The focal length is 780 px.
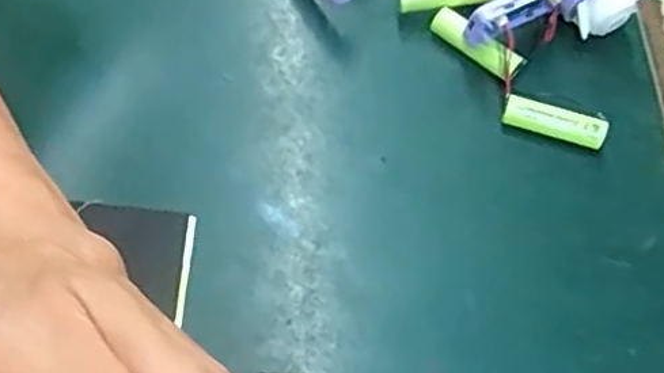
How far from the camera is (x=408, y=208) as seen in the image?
38.4cm

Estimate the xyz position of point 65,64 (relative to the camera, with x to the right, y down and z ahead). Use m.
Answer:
(-0.138, -0.063, 0.409)

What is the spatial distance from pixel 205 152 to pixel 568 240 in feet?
0.589

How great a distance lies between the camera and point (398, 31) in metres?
0.434

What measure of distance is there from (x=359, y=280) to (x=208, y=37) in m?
0.152

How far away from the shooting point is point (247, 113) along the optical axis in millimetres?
399

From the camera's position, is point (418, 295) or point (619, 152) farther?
point (619, 152)

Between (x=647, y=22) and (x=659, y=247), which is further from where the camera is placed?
(x=647, y=22)

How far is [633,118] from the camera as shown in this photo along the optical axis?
1.338 ft

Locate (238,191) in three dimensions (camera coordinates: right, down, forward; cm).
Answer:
(-4.5, 0.3, 37.7)

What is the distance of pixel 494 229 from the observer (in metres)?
0.378

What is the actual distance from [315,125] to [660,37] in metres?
0.195

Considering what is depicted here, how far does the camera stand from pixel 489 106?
0.414 meters

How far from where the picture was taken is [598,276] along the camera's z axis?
365 mm

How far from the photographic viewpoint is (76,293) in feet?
0.673

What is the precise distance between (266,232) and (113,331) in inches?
6.75

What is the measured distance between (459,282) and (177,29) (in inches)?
7.67

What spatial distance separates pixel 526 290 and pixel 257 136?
0.493 ft

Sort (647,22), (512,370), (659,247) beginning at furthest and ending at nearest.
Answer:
1. (647,22)
2. (659,247)
3. (512,370)

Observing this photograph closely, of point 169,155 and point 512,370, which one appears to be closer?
point 512,370

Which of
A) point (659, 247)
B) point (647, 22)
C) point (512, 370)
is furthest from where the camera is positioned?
point (647, 22)

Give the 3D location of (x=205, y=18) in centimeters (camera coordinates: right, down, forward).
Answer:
(-6.7, -8.8, 42.1)

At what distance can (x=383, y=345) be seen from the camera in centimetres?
34.6
